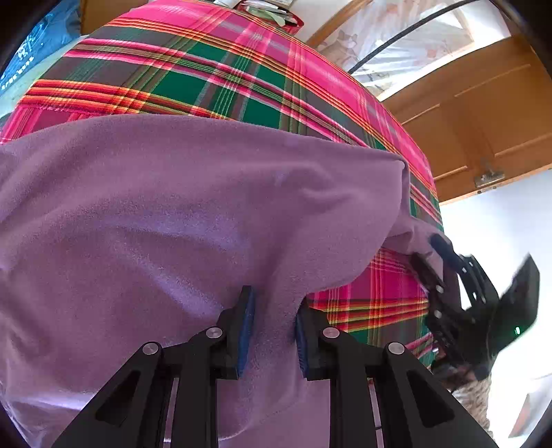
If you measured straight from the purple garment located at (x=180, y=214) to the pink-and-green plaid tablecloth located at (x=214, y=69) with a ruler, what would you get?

approx 6.0 in

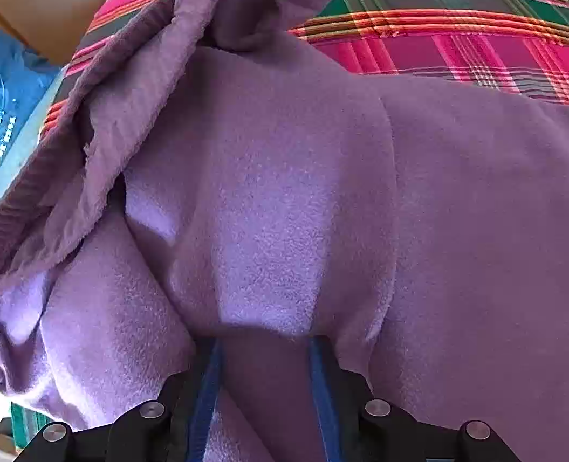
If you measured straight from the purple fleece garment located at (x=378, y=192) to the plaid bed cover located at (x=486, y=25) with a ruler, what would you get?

approx 7.2 in

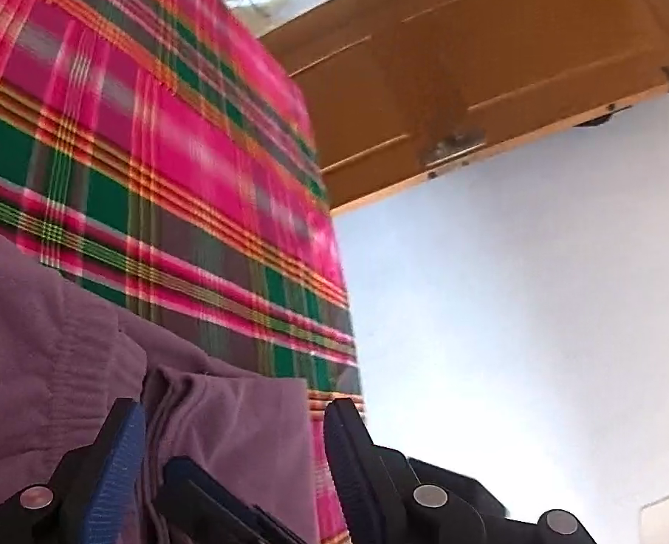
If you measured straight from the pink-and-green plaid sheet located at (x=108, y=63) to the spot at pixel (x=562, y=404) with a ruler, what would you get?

approx 49.4 in

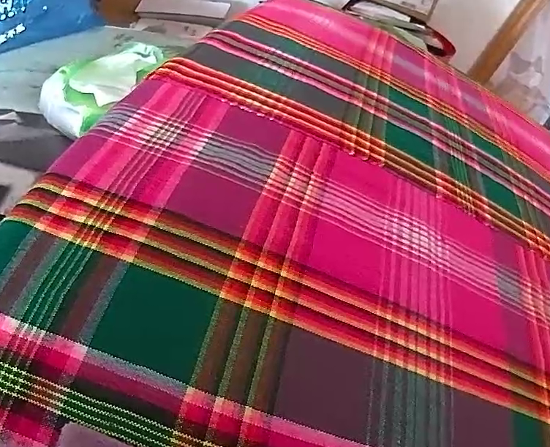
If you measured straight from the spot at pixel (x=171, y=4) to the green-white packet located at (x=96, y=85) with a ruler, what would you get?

approx 36.2 in

